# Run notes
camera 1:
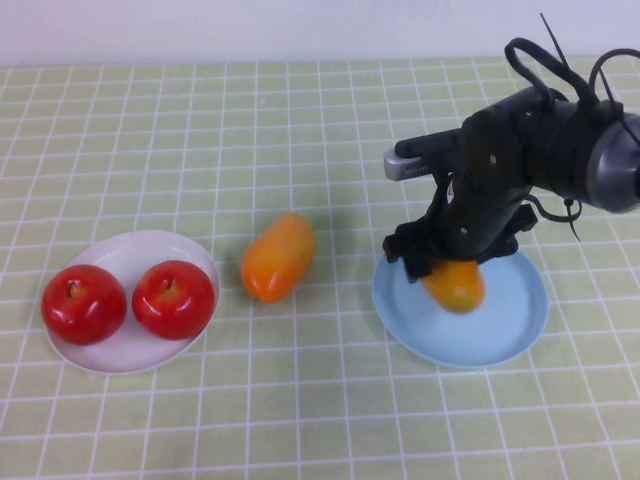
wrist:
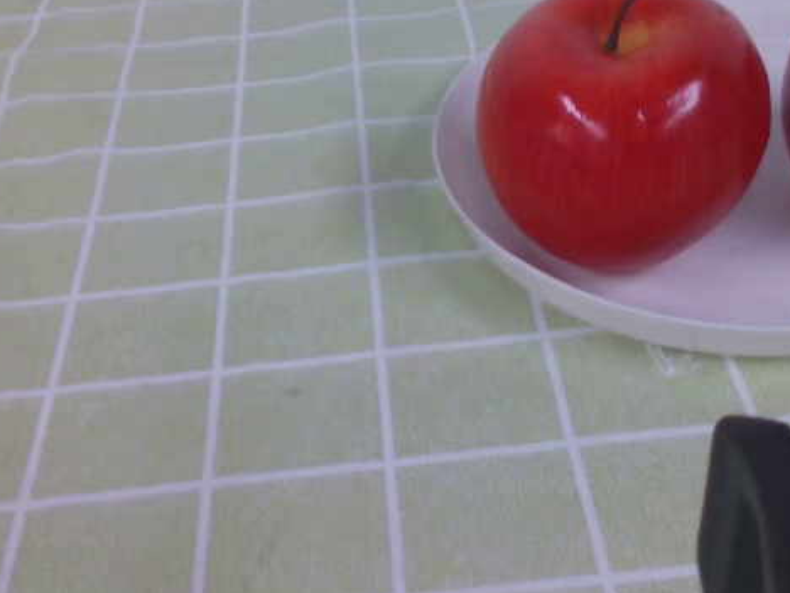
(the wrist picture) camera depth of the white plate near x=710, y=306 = 29.7 centimeters.
